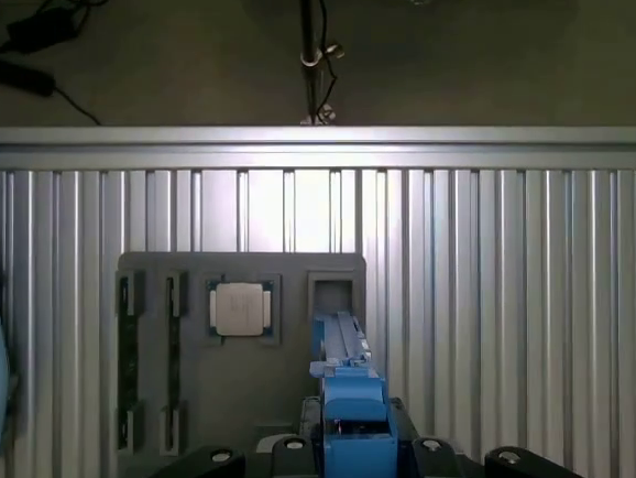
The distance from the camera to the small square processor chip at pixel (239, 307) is 0.342 m.
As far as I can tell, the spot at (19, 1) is 1.208 m from the camera.
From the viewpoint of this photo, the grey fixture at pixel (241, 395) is 0.354 m away.
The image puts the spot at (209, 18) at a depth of 1.221 m.
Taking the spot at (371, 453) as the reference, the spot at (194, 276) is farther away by 0.255 m.
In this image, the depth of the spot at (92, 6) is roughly 1.212 m.
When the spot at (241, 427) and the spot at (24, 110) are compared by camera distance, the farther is the spot at (24, 110).
